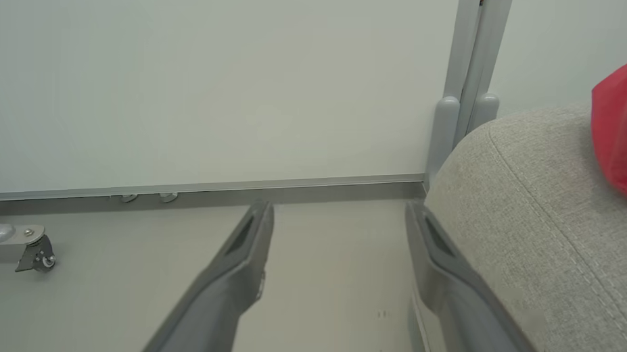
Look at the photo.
### what is distance of the floor seen at [327, 320] to the camera
Use inches.
Depth: 19.7 in.

### what is distance of the surface at [254, 184] to the camera
Use inches.
Depth: 26.4 in.

### what is distance of the surface at [396, 65] to the camera
Use inches.
Depth: 20.8 in.

